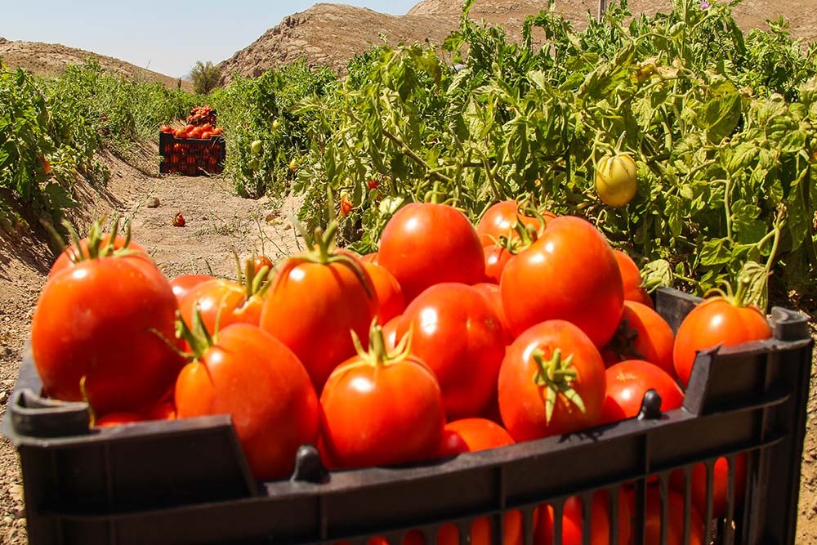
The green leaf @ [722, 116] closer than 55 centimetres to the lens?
nope

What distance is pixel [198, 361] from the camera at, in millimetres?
768

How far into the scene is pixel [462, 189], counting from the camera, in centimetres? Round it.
155

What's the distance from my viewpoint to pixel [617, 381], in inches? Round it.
35

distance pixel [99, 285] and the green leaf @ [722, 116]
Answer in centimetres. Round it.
82

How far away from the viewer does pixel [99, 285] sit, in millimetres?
774

